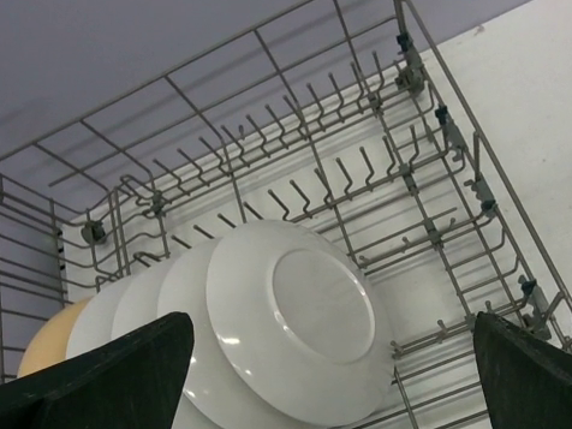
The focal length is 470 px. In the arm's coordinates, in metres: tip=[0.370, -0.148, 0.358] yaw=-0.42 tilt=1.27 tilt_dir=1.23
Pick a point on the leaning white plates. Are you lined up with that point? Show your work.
Leaning white plates: at (304, 323)
Where the gripper would land, going straight down: (436, 410)
Offset right in the picture ≈ -0.081 m
Offset up in the picture ≈ 0.053 m
Picture right, in the arm's axes = (cos(yaw), sin(yaw)) = (cos(-0.42), sin(-0.42)) = (0.913, -0.408)
Picture up, in the arm's axes = (-sin(yaw), cos(yaw)) = (0.408, 0.913)
Move = offset right × picture right + offset up × picture up = -0.081 × (0.913, -0.408) + 0.053 × (0.408, 0.913) = (-0.052, 0.081) m
New position = tip + move = (0.370, -0.148) + (-0.052, 0.081) = (0.318, -0.067) m
Distance to move = √((-0.052)² + 0.081²) = 0.096 m
Lined up (within 0.02 m)? 0.096 ≥ 0.02, so no
